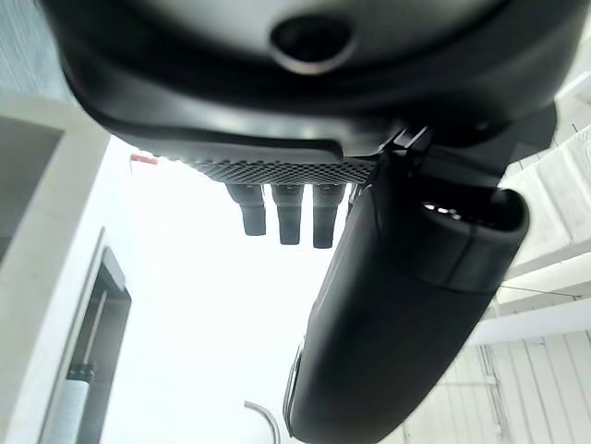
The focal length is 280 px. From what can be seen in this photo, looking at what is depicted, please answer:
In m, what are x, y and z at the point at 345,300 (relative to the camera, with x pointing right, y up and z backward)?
(0.009, -0.017, -0.070)

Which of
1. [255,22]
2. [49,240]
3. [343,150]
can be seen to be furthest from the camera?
[49,240]

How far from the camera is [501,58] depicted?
45 millimetres

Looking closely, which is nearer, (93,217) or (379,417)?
(379,417)

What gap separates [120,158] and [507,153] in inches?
19.92

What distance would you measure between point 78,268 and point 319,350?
0.38 meters

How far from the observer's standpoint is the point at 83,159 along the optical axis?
1.240 ft

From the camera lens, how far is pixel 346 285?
69 millimetres

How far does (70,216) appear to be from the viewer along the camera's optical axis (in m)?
0.34

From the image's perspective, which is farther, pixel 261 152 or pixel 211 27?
pixel 261 152

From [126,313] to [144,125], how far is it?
733 mm

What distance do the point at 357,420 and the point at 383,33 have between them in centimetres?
9.4

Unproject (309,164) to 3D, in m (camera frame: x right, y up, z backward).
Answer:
(0.000, 0.019, -0.075)

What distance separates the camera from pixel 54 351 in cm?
28.9

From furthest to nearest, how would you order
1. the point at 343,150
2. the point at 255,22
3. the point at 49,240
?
the point at 49,240 → the point at 343,150 → the point at 255,22

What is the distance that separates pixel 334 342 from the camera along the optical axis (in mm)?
75

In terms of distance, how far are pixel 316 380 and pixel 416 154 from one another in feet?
0.22

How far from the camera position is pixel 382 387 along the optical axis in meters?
0.07

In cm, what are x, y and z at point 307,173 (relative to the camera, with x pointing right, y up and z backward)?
(0.0, 1.9, -8.7)

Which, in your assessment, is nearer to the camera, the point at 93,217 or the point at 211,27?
the point at 211,27

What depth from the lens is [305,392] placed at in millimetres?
86

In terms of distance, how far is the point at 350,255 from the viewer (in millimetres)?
68

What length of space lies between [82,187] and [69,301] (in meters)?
0.15
